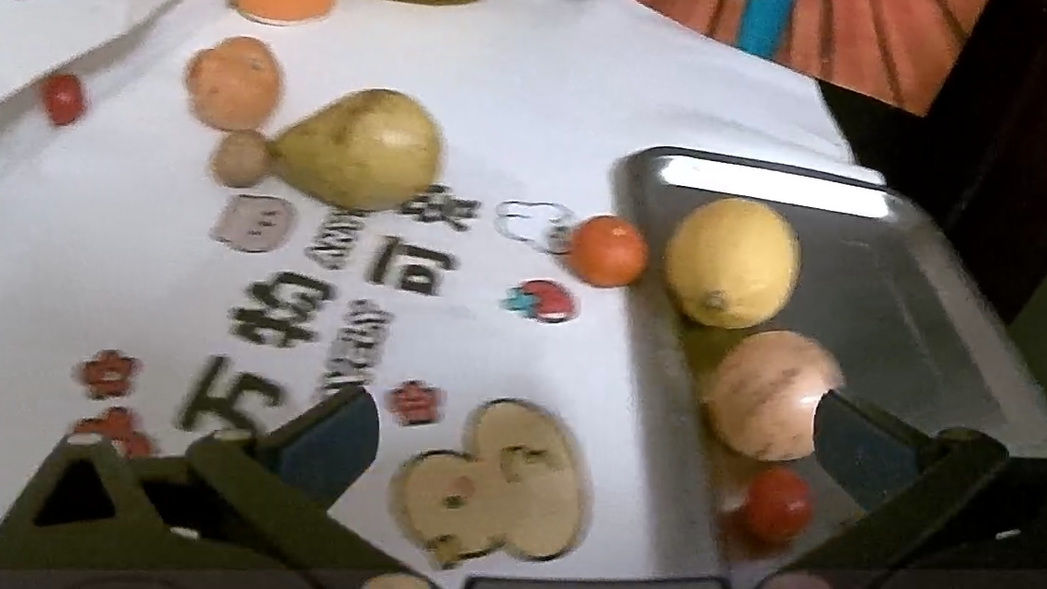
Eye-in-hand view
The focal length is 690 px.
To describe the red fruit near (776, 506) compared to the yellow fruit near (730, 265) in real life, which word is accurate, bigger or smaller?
smaller
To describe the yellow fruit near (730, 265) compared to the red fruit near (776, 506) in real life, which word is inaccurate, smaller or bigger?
smaller
